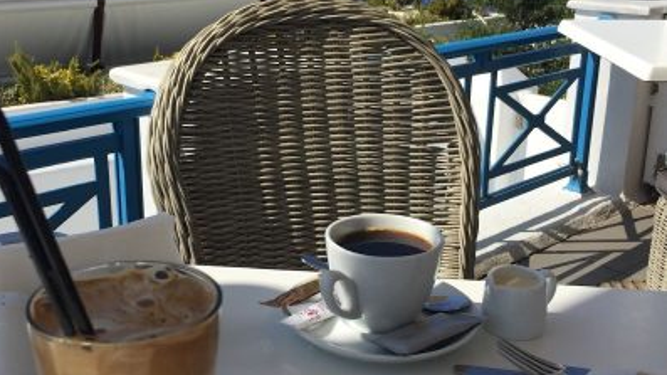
The width of the white coffee cup at (380, 269) is 88 mm.
Based on the photo, the length of the spoon at (432, 305) is estimated at 132 mm.
In this image, the depth of the spoon at (432, 305) is roughly 876 mm.
